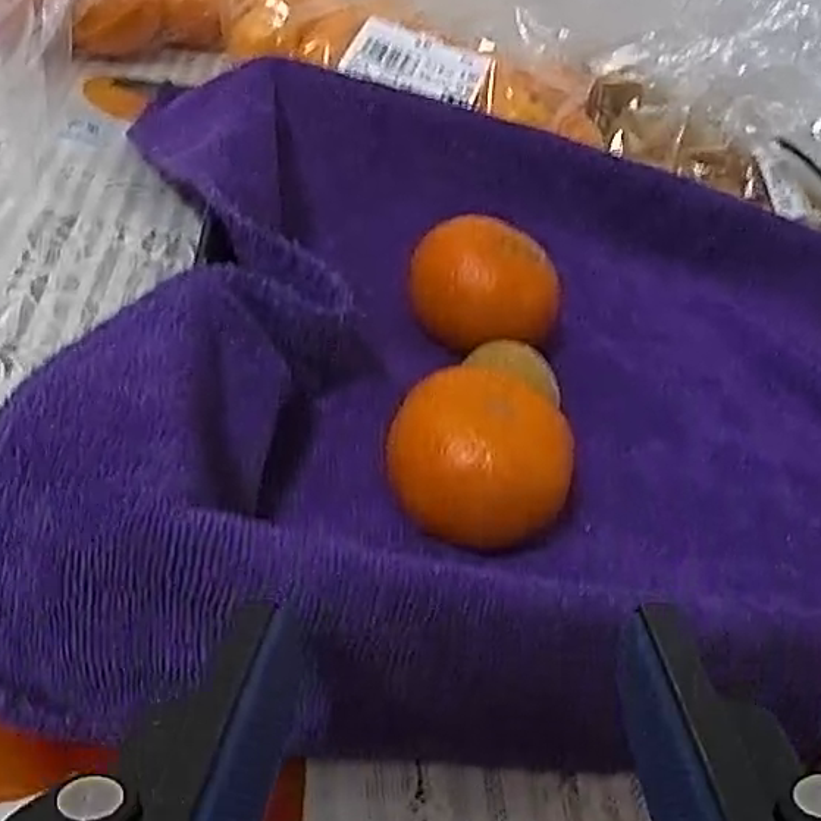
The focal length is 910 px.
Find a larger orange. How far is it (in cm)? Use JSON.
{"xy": [483, 281], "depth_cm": 23.3}
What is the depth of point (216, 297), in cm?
17.7
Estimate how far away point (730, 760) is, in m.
0.085
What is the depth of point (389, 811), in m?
0.146
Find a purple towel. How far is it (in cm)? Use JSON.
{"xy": [752, 379], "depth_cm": 30.0}
